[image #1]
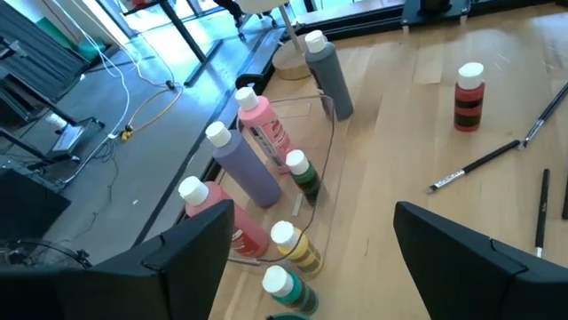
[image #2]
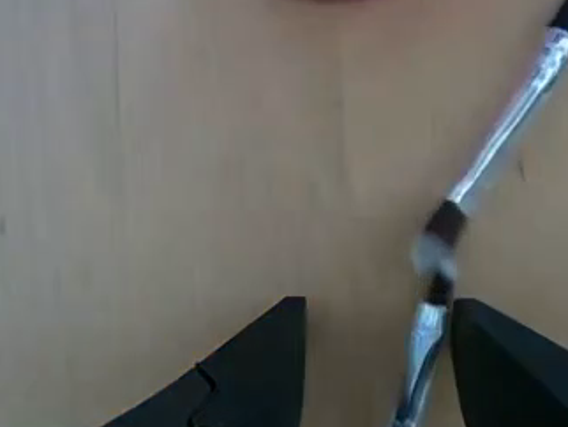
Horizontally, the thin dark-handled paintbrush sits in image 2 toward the right.
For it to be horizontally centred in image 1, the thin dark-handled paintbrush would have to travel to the left.
